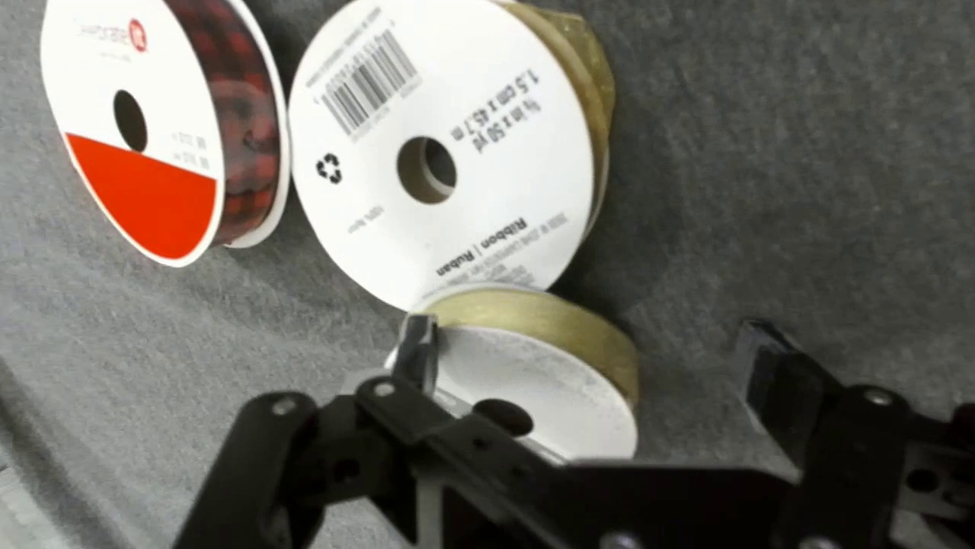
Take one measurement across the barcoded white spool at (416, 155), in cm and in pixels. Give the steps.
Physical size ≈ 9.4 cm
Opposite edges: (293, 155), (607, 155)
Size in the image = 607 − 293 = 314 px
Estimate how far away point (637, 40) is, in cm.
14.3
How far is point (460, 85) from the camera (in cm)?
14.3
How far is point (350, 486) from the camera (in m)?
0.115
